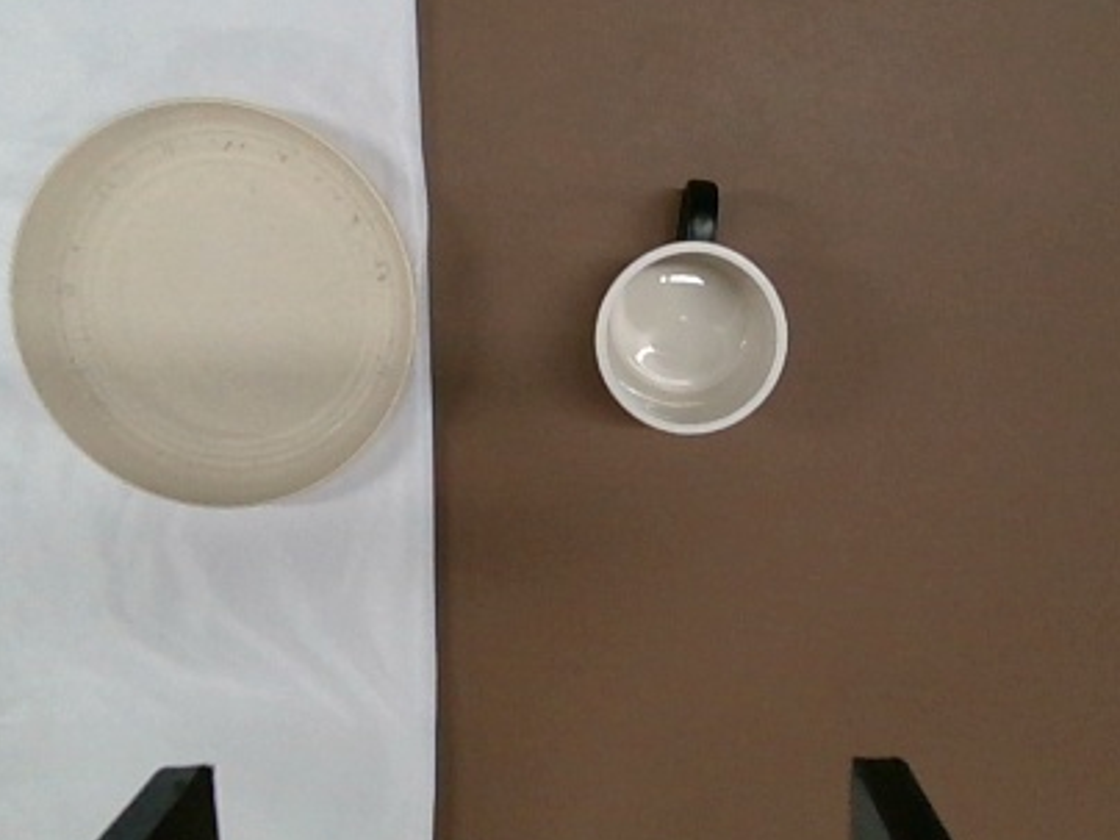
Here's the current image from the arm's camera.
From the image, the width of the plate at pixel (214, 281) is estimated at 222 mm.
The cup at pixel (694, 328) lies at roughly 616 mm from the camera.
